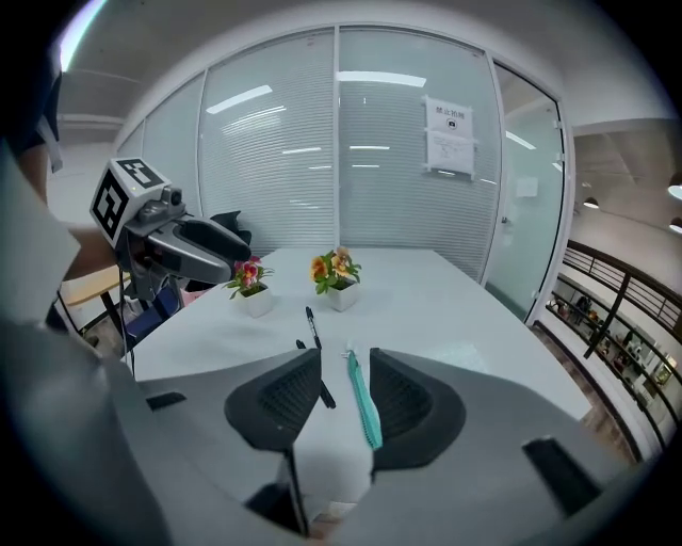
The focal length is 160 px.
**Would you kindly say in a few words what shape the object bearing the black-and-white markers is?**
Roughly a cube

**farther from camera: the spot at column 362, row 400 or the spot at pixel column 363, row 222?**
The spot at pixel column 363, row 222.

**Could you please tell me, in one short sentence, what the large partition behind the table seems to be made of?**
It seems to be made of glass panels set in light-coloured frames.

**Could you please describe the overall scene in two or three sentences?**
A white table stands in an indoor space, with two small potted flower arrangements, dark pen-like items and a slender teal object on it. A gripper's dark fingers reach in from the bottom, and another gripper-like device with a marker block is at the left. Behind the table are glass partitions with a posted notice, and a railing overlooks a lower area on the right.

